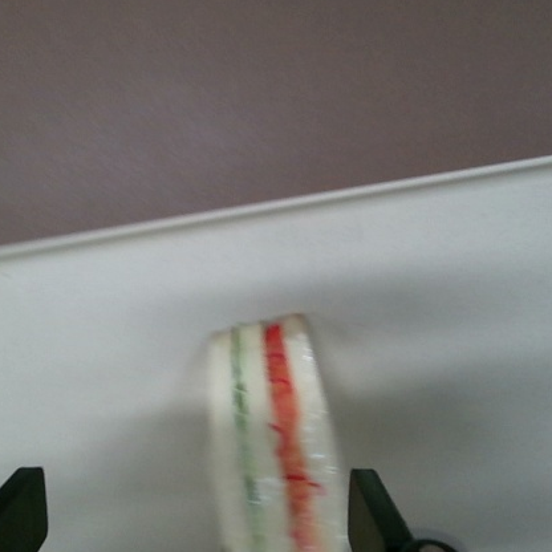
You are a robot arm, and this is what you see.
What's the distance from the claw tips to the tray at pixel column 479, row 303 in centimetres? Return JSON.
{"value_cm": 17.1}
